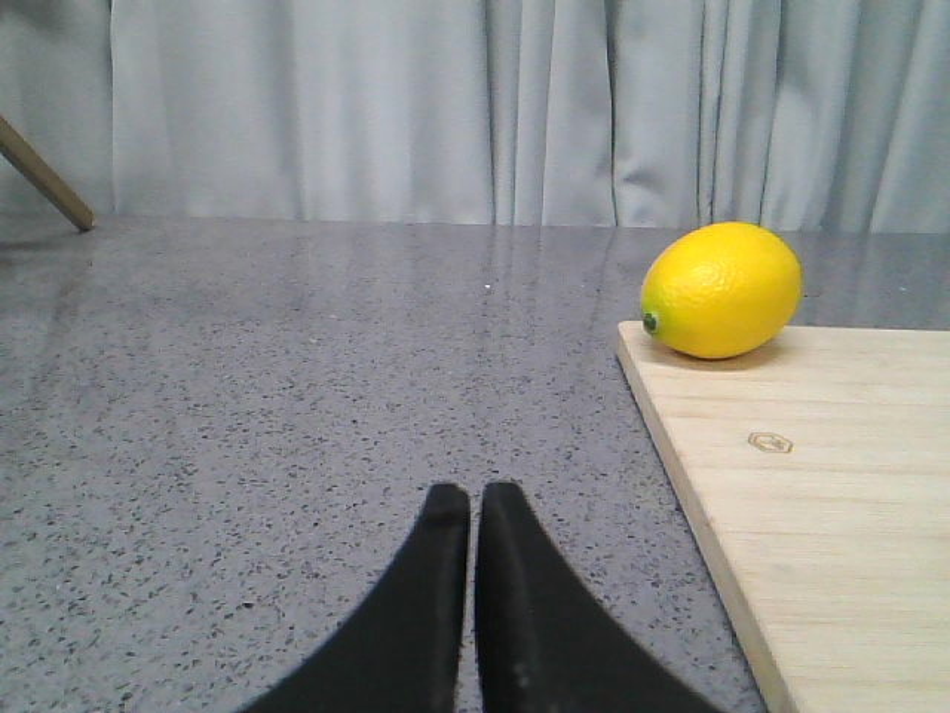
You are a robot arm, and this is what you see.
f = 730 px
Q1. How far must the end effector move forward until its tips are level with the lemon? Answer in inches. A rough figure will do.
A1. ~9 in.

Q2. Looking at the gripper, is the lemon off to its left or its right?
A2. Right.

